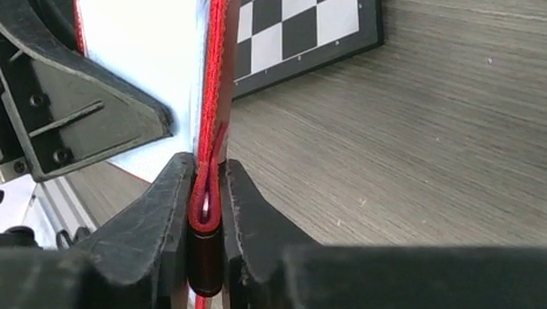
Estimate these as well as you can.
Is the point at <302, 111> nearer to the point the photo was taken from than the point at <127, 159>? Answer yes or no. Answer: No
Which object lies further away from the lens, the point at <175, 71> or the point at <440, 37>? Answer: The point at <440, 37>, it's more distant.
Given the point at <297, 85> and the point at <401, 105>, return the one farther from the camera. Answer: It's the point at <297, 85>.
What's the range from the camera to the point at <346, 127>? (in m) Answer: Roughly 0.362 meters.
